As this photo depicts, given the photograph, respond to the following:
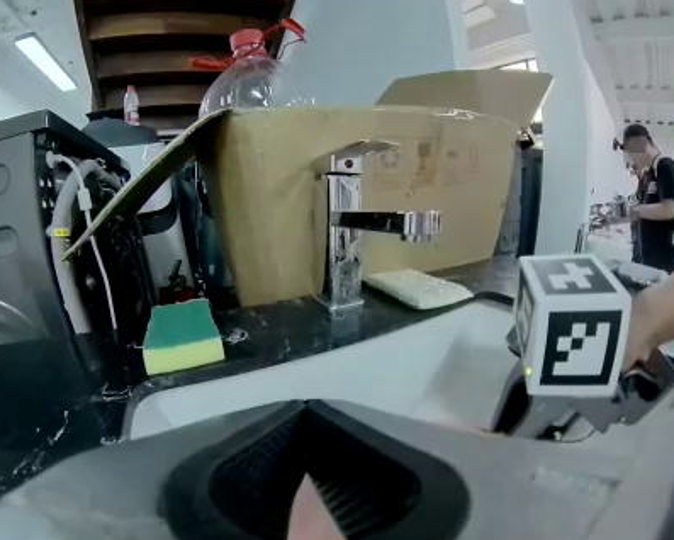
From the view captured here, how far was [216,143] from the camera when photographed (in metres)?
0.279

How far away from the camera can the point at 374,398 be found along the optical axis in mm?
278

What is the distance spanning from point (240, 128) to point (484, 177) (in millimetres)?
418

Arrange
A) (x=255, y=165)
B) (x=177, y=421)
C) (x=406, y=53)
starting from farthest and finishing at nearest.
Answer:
(x=406, y=53)
(x=255, y=165)
(x=177, y=421)

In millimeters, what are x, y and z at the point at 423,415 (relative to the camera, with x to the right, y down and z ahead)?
(118, 189, 310)

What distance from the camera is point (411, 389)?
0.308 meters

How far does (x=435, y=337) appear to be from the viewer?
0.316m

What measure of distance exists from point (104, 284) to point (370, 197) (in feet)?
1.591

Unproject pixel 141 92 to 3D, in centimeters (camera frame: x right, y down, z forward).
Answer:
(-137.0, -131.7, 130.2)

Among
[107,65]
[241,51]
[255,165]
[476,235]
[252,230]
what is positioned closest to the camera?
[255,165]

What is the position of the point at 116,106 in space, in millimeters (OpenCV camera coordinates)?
(-1549, -1214, 1242)

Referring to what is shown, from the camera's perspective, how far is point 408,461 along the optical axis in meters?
0.060

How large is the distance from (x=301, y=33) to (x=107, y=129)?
3.051 ft

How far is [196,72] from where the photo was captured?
4.312 ft

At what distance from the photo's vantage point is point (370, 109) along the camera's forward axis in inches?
11.21

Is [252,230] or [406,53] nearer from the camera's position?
[252,230]

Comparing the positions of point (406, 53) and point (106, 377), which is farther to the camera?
point (406, 53)

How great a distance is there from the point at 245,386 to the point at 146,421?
3.41 inches

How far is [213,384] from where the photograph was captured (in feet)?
0.622

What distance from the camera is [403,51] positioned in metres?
0.783

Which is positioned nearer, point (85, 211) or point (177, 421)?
point (177, 421)

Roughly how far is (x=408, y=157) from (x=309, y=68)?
144.7 centimetres

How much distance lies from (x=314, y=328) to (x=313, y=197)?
15.1 cm
